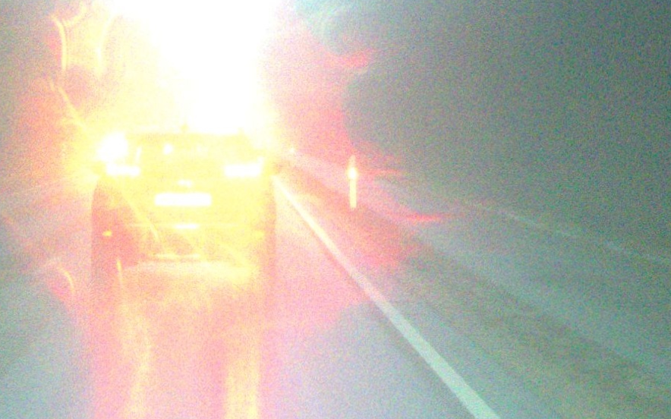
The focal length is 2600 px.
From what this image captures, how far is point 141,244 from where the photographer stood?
2343 centimetres

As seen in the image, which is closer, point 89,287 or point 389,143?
point 89,287

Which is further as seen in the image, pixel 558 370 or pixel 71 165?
pixel 71 165

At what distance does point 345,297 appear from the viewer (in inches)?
917

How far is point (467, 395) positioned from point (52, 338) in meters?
8.82

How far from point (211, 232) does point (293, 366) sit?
1.41m

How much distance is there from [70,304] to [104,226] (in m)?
0.75

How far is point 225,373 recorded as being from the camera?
76.8 ft

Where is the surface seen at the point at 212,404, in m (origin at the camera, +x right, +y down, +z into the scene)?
(-1.11, 1.74, 23.36)

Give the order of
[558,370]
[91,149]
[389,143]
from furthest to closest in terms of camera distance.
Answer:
[389,143] > [91,149] > [558,370]

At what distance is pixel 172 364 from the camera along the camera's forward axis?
2340 centimetres

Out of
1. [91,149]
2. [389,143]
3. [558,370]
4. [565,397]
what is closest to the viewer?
[565,397]

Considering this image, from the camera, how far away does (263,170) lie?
23.4m

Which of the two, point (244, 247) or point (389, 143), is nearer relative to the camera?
point (244, 247)

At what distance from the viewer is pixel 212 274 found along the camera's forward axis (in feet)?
77.2

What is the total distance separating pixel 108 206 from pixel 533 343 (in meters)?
5.57

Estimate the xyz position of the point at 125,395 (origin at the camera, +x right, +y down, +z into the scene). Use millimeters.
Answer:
(-1881, 1660, 23306)

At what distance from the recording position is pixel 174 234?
23.4 m

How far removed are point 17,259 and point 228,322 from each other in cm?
198

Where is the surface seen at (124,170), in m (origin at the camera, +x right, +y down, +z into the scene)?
(-1.90, -0.35, 23.40)

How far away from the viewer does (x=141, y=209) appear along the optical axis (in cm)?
2346

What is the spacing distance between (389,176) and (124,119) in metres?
26.4

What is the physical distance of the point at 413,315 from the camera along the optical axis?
846 inches
